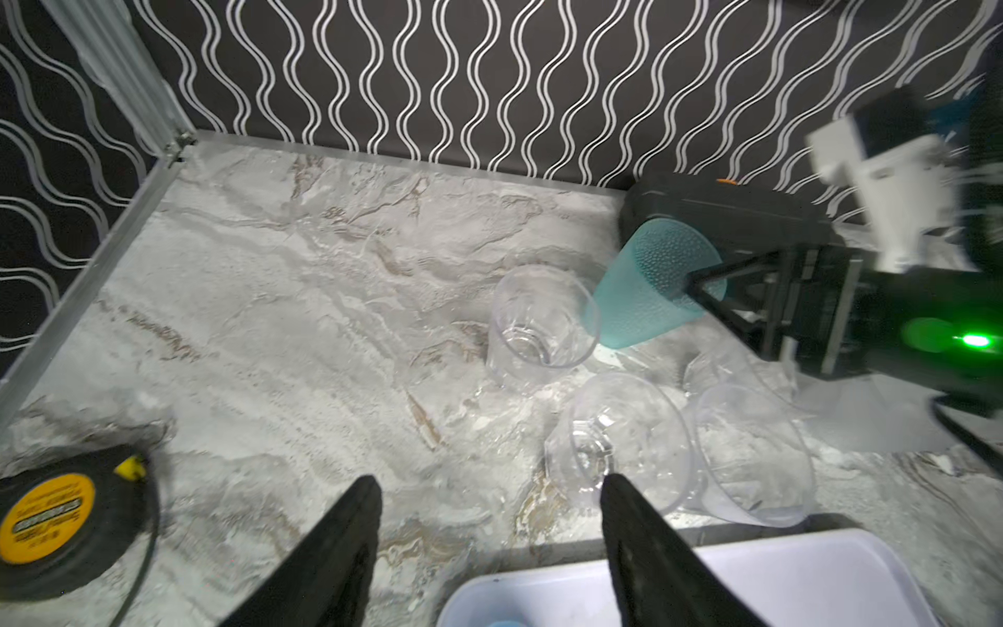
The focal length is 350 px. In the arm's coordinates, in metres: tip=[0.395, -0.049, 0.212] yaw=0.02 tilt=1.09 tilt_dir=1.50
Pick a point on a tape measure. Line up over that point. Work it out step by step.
Tape measure: at (78, 506)
Going straight down, the gripper lands at: (445, 533)
Offset right in the image ≈ -0.215 m
Offset up in the image ≈ 0.009 m
Image right, in the arm's axes = (cos(yaw), sin(yaw)) = (cos(0.02), sin(0.02)) = (1.000, 0.020)
Image up, in the arm's axes = (-sin(yaw), cos(yaw)) = (-0.020, 1.000)
Move = offset right · image right + offset up · image up = -0.215 · (1.000, 0.020) + 0.009 · (-0.020, 1.000) = (-0.215, 0.005) m
New position = tip + move = (0.395, -0.049) + (-0.215, 0.005) = (0.180, -0.044) m
Length of the move = √((-0.215)² + 0.005²) = 0.215 m
Lined up to begin with (within 0.02 m)? 0.215 ≥ 0.02, so no
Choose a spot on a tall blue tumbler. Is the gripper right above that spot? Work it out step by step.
Tall blue tumbler: at (645, 305)
Going straight down, the gripper lands at: (445, 533)
Offset right in the image ≈ 0.140 m
Offset up in the image ≈ 0.139 m
Image right, in the arm's axes = (cos(yaw), sin(yaw)) = (cos(0.02), sin(0.02)) = (1.000, 0.020)
Image up, in the arm's axes = (-sin(yaw), cos(yaw)) = (-0.020, 1.000)
Move = offset right · image right + offset up · image up = 0.140 · (1.000, 0.020) + 0.139 · (-0.020, 1.000) = (0.137, 0.142) m
New position = tip + move = (0.395, -0.049) + (0.137, 0.142) = (0.532, 0.093) m
Length of the move = √(0.137² + 0.142²) = 0.197 m
Lined up (within 0.02 m)? 0.197 ≥ 0.02, so no
